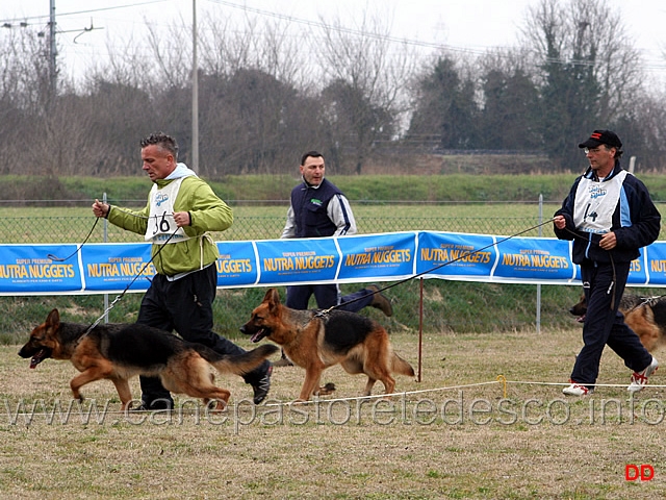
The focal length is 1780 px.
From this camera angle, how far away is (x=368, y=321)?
13812 millimetres

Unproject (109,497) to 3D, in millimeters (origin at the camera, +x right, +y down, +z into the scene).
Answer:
(-977, 1081, 7809)

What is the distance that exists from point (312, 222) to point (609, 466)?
864 centimetres

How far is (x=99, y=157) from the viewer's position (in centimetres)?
7162

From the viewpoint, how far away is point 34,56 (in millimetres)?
77750

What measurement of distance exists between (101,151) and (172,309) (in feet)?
203

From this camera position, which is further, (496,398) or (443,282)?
(443,282)

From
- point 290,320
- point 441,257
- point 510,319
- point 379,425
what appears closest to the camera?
point 379,425

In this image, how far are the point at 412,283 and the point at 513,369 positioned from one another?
6937 millimetres

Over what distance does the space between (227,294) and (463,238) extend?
368cm

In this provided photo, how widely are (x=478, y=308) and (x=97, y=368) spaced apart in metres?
12.3

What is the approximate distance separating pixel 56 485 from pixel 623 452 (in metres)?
3.07

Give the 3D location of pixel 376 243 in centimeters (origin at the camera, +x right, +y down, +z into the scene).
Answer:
(47, -7, 1956)

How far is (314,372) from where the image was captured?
1306 cm

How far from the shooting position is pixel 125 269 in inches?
732

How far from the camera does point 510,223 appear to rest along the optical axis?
3466 cm

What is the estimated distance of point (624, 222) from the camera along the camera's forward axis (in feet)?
43.5

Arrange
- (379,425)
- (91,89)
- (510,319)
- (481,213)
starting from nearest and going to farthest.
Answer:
1. (379,425)
2. (510,319)
3. (481,213)
4. (91,89)

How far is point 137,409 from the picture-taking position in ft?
40.6

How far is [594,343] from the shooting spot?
13.4 metres

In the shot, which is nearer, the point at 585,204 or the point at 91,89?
the point at 585,204

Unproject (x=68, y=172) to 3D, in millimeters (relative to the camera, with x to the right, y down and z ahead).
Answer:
(-9805, -2870, 66062)
